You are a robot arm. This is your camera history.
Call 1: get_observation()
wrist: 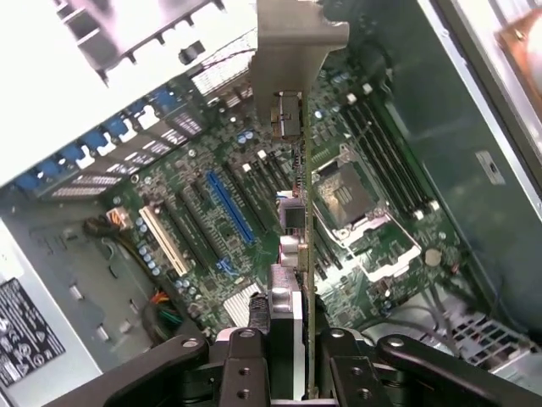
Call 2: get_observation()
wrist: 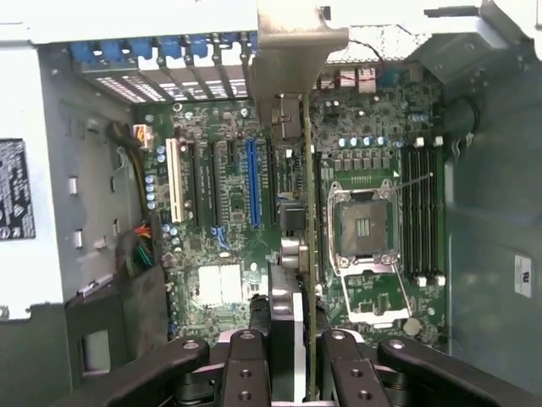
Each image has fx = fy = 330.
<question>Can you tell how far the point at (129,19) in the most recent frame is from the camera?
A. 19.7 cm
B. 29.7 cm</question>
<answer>A.</answer>
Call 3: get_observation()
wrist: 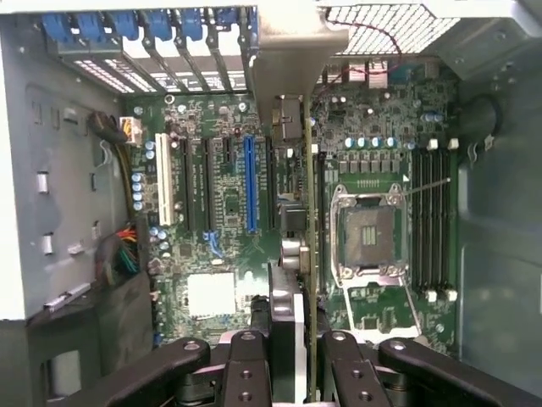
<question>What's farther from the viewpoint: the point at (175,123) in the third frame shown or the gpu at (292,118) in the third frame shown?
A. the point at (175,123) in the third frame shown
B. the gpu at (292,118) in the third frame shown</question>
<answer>A.</answer>
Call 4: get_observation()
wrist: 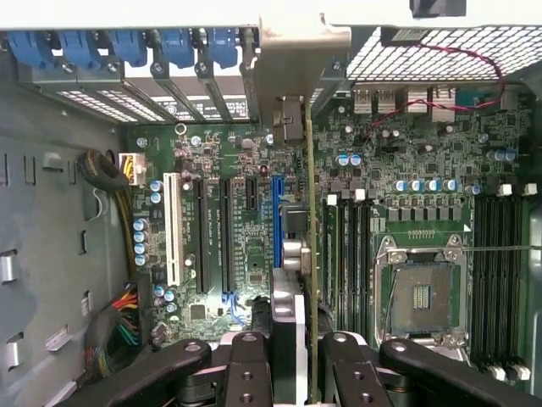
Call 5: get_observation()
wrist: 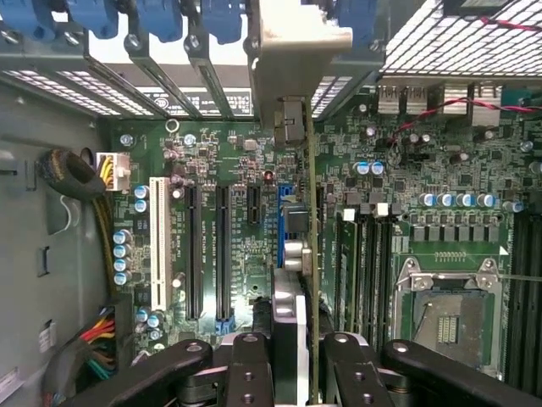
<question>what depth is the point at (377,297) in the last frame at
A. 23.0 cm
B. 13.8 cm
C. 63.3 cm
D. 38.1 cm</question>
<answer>A.</answer>
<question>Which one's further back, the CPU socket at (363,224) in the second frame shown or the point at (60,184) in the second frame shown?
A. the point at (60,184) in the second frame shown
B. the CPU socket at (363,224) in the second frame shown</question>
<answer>B.</answer>
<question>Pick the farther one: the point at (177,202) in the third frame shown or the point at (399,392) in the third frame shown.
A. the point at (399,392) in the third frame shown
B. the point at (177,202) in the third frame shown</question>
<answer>B.</answer>
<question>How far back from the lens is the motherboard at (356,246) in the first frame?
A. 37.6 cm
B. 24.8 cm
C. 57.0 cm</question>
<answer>A.</answer>
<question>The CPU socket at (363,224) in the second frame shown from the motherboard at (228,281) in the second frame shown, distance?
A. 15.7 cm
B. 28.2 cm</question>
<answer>A.</answer>
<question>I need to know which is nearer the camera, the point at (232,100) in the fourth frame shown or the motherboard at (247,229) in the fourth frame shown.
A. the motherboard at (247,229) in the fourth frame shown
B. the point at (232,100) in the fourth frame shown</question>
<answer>B.</answer>
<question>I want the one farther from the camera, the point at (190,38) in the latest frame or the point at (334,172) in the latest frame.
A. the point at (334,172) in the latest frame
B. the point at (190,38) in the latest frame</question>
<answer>A.</answer>
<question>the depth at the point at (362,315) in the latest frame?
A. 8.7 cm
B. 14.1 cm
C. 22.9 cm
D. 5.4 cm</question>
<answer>C.</answer>
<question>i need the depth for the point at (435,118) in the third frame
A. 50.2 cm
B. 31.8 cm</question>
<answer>B.</answer>
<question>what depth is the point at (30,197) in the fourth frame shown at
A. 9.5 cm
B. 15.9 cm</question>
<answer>B.</answer>
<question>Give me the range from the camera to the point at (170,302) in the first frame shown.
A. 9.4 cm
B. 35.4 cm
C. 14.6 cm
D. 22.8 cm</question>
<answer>B.</answer>
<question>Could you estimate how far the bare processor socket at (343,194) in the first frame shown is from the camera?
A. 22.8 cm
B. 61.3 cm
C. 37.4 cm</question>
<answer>C.</answer>
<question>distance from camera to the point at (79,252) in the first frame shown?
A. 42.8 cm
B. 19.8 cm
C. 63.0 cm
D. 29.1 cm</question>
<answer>D.</answer>
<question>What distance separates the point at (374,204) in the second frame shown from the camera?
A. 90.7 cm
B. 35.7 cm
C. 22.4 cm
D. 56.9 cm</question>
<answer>B.</answer>
